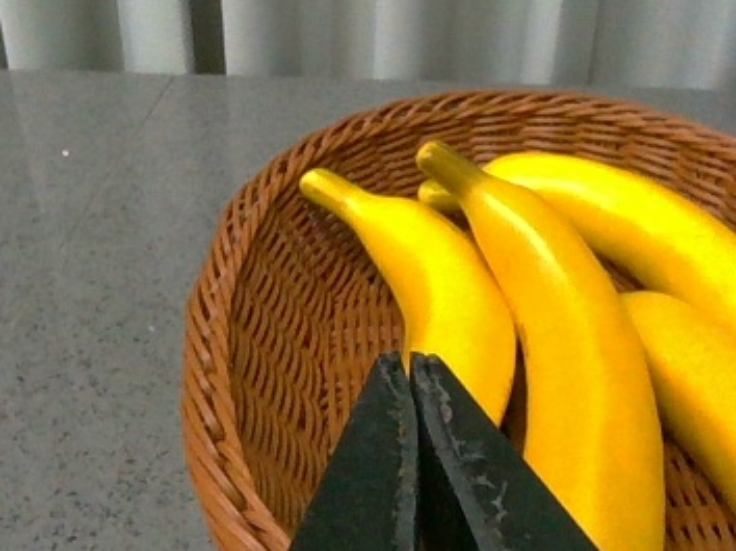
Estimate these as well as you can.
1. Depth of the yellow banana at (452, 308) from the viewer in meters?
0.297 m.
